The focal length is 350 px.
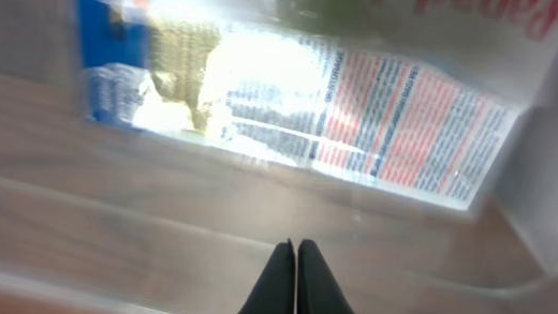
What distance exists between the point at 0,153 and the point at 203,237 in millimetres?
126

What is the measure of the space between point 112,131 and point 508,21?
0.192 meters

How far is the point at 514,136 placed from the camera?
156 mm

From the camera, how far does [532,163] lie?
162 millimetres

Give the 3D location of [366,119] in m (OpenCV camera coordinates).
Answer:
(0.041, -0.018, 0.162)

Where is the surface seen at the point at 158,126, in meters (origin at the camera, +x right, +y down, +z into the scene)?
(-0.062, -0.016, 0.181)

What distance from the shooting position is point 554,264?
0.190 metres

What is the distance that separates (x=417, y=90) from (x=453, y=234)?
0.089 metres

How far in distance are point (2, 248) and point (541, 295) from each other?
35.1 cm

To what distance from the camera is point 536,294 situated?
203mm

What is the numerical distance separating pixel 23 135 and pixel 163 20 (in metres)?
0.113

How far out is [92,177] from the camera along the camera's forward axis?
0.206 metres

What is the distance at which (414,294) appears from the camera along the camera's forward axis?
0.217 m

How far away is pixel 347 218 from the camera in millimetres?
194

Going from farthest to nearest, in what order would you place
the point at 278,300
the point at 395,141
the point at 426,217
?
the point at 426,217 > the point at 395,141 > the point at 278,300

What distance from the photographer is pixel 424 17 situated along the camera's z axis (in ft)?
0.444

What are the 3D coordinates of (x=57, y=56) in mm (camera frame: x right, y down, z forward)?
(-107, -49, 170)

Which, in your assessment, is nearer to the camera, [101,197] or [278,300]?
[278,300]

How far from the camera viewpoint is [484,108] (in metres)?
0.151

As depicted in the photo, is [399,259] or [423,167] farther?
[399,259]

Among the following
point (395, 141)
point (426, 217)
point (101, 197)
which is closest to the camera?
point (395, 141)

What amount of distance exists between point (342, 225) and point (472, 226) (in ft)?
0.230

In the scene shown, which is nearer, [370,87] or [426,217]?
[370,87]
